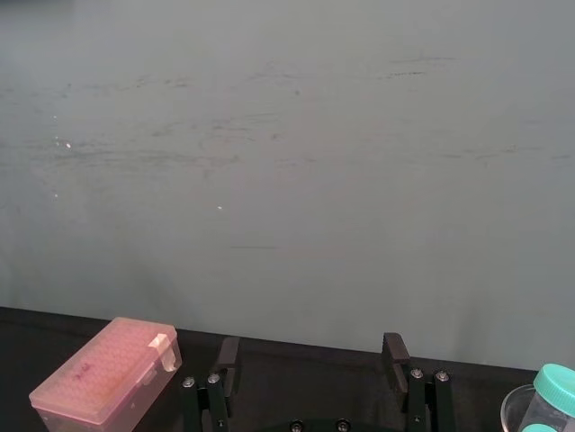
**Question:** the depth at the surface at column 103, row 317, in centimeters? Number only.
**Answer:** 94.5

**Question:** Which one is more distant from the lens: the surface at column 465, row 155 or the surface at column 356, row 372?
**Answer:** surface at column 465, row 155

**Question:** Can you tell how much farther the camera is from the surface at column 231, row 217 than from the surface at column 153, row 51, in centimeters? Number only.
**Answer:** 9.5

